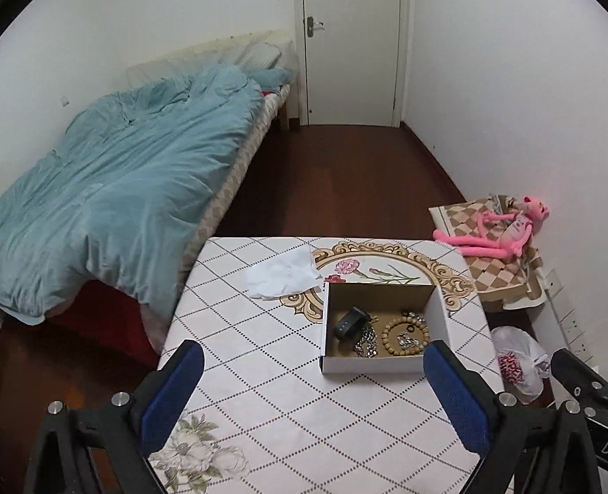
How much extra distance from the camera does the teal duvet at (104, 194) have compared with the patterned table at (266, 387)? (in cm) About 8.7 cm.
Guess how far the spot at (413, 196) is from the lens. (in cm) About 144.4 cm.
depth check: the white cardboard box at (379, 364) beyond the crumpled white tissue at (282, 275)? No.
Estimate the distance from the camera to the spot at (473, 146). (in cm) About 112.1 cm.
Which of these two is further from the camera: the spot at (225, 125), the spot at (505, 426)? The spot at (225, 125).
